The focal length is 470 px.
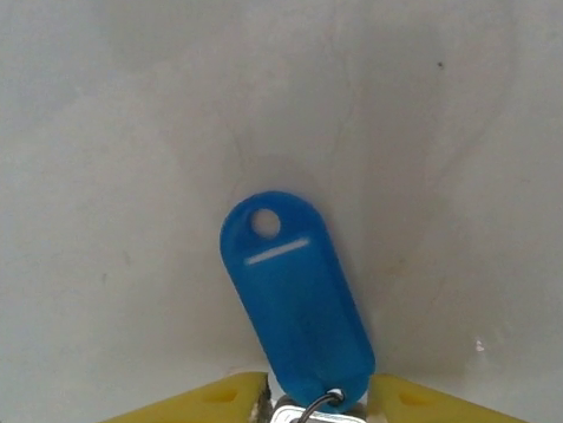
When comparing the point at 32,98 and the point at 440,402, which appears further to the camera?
the point at 32,98

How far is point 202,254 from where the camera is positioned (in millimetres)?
97

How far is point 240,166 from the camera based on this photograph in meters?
0.091

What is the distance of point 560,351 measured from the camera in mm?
89

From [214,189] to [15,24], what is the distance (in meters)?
0.048

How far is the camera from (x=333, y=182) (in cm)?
8.9

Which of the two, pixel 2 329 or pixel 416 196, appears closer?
pixel 416 196

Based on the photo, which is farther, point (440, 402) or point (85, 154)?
point (85, 154)

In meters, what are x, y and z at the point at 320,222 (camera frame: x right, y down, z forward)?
(0.008, 0.002, 0.090)

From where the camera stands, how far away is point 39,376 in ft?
0.364

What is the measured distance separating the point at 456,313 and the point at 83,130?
0.273 feet

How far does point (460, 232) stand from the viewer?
87 mm

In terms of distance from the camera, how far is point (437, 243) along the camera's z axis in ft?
0.290

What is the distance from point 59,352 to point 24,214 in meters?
0.033

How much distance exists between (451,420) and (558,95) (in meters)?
0.059

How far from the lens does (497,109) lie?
81mm

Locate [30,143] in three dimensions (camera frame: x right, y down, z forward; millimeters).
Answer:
(-51, -14, 97)

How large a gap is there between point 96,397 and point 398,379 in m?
0.071

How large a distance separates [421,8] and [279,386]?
3.19 inches

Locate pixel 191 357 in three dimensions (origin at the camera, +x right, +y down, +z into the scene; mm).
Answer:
(-20, 32, 103)

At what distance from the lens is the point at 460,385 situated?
0.095 meters
